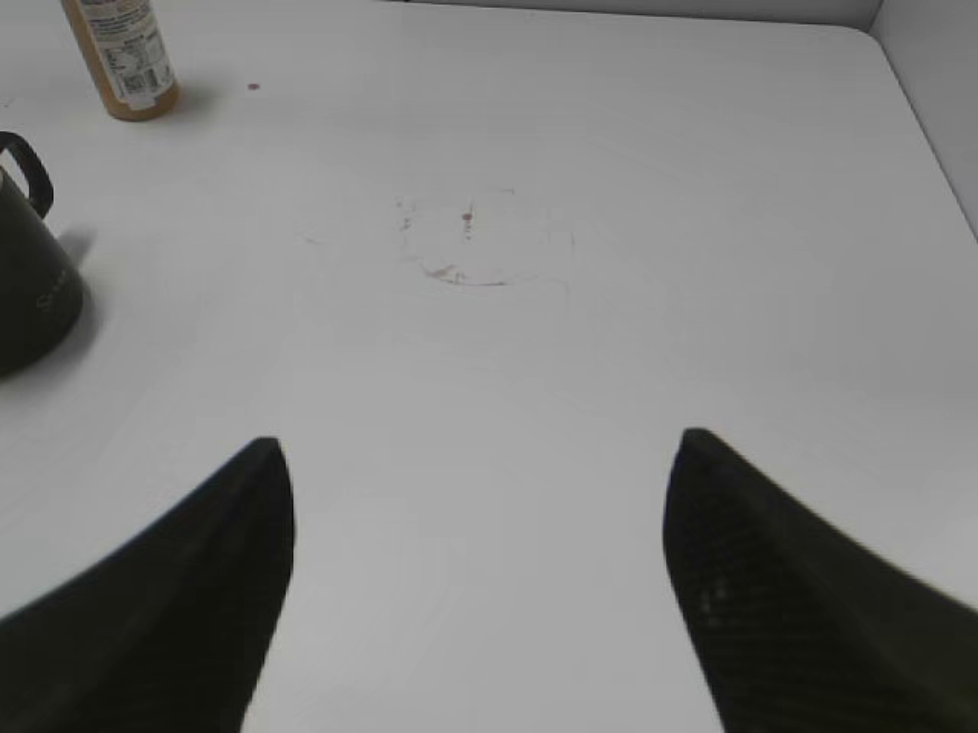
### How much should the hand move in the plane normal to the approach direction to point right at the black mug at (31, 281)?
0.214 m left; 0.052 m down

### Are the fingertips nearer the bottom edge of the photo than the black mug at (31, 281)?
Yes

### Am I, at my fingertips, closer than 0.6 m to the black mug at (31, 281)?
Yes

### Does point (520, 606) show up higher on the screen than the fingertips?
No

